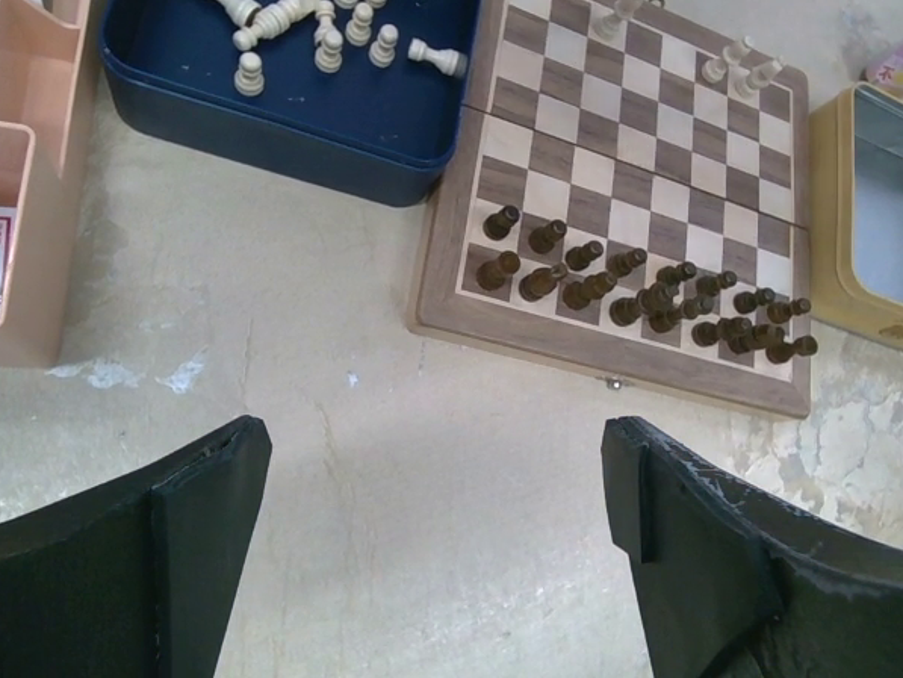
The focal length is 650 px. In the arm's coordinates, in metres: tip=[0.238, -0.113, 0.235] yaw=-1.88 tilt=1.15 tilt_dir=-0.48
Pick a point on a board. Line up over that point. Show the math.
Board: pixel (620, 147)
Going straight down, the gripper lands at: (316, 478)
Offset right in the image ≈ 0.184 m
Offset up in the image ≈ 0.222 m
Image right, in the arm's axes = (cos(yaw), sin(yaw)) = (cos(-1.88), sin(-1.88)) = (-0.304, -0.953)
Image up, in the arm's axes = (-sin(yaw), cos(yaw)) = (0.953, -0.304)
Move = offset right × image right + offset up × image up = 0.184 × (-0.304, -0.953) + 0.222 × (0.953, -0.304) = (0.156, -0.243) m
Goal = tip + move = (0.238, -0.113) + (0.156, -0.243) = (0.394, -0.356) m
Distance to move = √(0.156² + (-0.243)²) = 0.289 m
Already lined up (within 0.02 m)? 0.289 ≥ 0.02, so no
